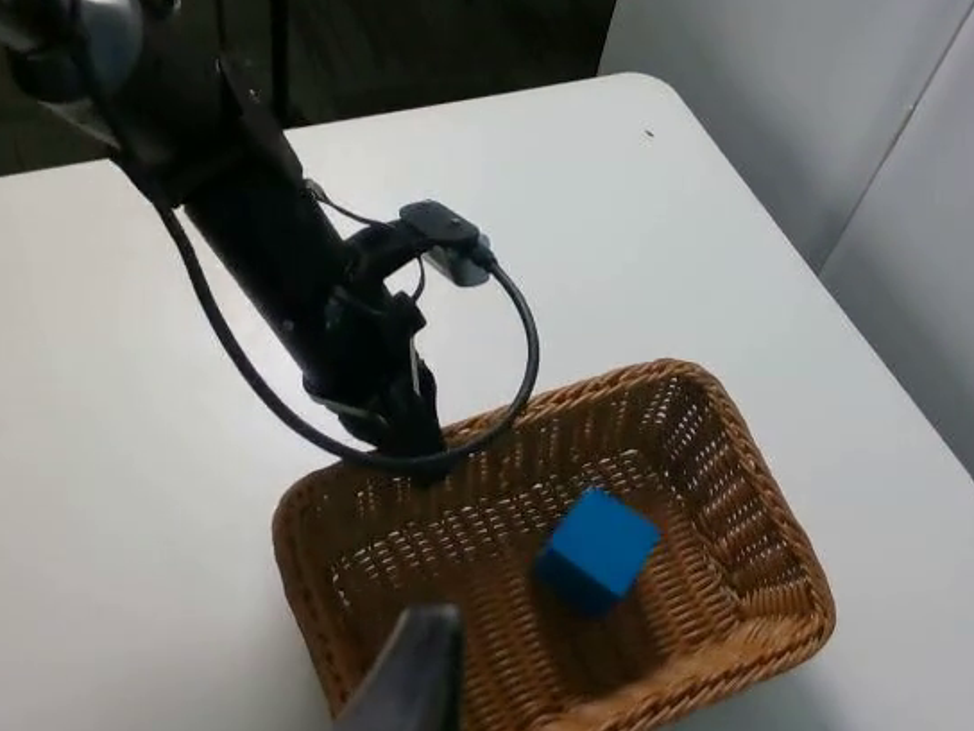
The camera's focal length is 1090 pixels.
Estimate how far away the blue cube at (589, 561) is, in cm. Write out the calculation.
True size ≈ 6.9 cm
Edges: (564, 600), (626, 507)
Size in pixels = √((626 - 564)² + (600 - 507)²) = 112 px
Depth = focal length · true size / size in pixels = 1090 · 6.9 / 112 = 67.2 cm
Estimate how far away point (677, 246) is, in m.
0.90
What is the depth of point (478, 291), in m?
0.83
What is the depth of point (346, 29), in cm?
215.7
